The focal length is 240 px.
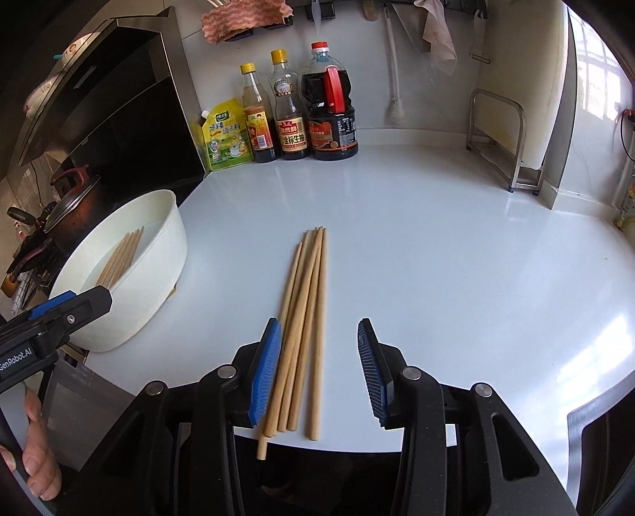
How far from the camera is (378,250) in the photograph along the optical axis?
0.275 meters

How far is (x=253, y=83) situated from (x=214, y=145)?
0.199 metres

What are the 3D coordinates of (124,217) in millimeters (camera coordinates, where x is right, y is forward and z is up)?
(-373, 350, 103)

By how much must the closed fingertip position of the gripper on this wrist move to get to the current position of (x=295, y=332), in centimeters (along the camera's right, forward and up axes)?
(-2.2, 7.9, -1.7)

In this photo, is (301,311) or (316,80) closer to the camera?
(301,311)

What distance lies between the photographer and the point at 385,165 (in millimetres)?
427

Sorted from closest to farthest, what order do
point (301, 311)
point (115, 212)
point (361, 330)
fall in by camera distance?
point (361, 330)
point (301, 311)
point (115, 212)

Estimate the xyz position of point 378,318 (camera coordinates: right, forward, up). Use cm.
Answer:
(5.5, 21.7, -4.3)

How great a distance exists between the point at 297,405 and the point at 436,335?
0.434 ft

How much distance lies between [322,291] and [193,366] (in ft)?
0.498

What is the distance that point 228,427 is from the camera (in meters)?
0.055

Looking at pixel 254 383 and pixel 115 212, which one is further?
pixel 115 212

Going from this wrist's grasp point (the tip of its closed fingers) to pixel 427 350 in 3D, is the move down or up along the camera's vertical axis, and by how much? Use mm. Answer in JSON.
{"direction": "down", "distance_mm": 31}

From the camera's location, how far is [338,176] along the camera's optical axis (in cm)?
41.7

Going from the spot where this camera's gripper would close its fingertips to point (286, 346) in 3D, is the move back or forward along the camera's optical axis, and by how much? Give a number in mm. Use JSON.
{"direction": "forward", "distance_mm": 71}

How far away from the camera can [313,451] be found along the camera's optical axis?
0.146m

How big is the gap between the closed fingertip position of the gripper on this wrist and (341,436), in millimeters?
91

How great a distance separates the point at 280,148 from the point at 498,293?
0.522 m

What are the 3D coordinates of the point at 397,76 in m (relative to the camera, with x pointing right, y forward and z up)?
(0.169, 0.383, 0.421)

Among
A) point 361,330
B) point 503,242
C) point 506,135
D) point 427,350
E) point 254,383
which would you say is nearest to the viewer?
point 254,383

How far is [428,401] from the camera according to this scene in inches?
2.40

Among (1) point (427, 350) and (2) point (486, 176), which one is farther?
(2) point (486, 176)

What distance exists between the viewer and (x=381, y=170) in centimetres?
41.4

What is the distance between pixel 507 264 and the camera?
229mm

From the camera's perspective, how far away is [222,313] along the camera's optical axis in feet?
0.805

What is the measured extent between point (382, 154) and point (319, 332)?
421 mm

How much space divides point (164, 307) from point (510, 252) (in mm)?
446
